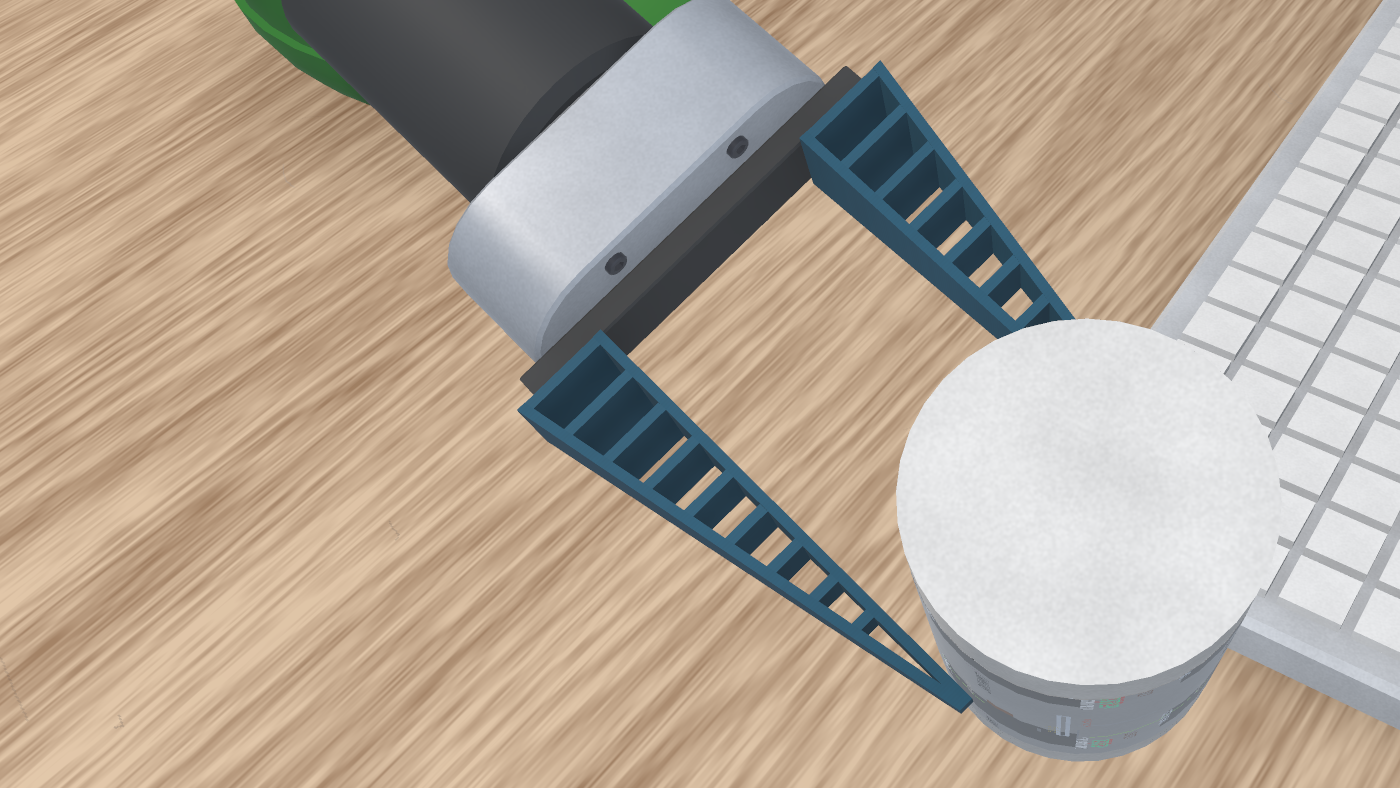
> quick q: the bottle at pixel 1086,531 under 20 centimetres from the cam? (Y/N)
N
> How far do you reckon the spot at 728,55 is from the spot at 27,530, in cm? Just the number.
23.9
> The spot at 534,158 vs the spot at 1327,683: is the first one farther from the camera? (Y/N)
N
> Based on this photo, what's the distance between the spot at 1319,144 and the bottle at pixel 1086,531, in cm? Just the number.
35.2
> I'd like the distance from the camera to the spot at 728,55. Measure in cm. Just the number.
36.0
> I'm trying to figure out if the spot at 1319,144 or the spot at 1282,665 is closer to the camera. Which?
spot at 1282,665
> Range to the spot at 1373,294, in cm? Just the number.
52.1
